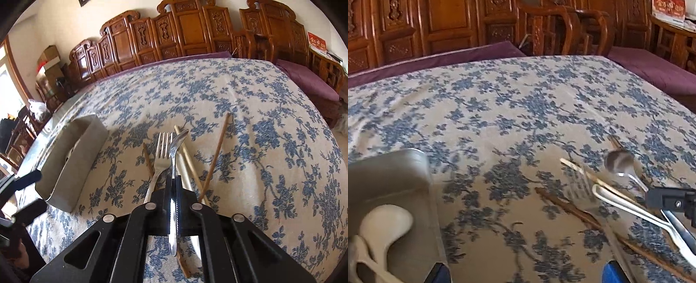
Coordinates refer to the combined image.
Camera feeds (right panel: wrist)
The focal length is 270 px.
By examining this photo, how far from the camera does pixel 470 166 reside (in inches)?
12.60

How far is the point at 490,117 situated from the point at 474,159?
0.362 ft

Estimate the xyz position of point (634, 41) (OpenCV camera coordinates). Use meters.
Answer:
(0.661, -0.633, 1.460)

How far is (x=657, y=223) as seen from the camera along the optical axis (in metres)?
0.237

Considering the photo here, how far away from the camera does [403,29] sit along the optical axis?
111.5cm

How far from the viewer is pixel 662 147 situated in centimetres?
37.3

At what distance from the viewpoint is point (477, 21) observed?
1210mm

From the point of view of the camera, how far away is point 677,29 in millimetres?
1229

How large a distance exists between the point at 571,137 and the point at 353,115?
1.326 ft

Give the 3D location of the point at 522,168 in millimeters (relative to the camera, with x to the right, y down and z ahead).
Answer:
(0, 32, 319)

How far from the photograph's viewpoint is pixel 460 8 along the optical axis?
116.7 centimetres

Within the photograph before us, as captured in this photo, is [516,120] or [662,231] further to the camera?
[516,120]

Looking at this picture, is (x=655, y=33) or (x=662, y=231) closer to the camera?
(x=662, y=231)

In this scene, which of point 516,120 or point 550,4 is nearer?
point 516,120

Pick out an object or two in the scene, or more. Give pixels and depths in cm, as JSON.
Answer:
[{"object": "tablecloth", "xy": [528, 118], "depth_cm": 42.1}, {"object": "fork", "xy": [579, 184], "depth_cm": 29.9}]

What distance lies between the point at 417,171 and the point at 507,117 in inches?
7.45

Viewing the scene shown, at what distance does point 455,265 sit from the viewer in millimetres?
209

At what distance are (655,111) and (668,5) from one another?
1.456m
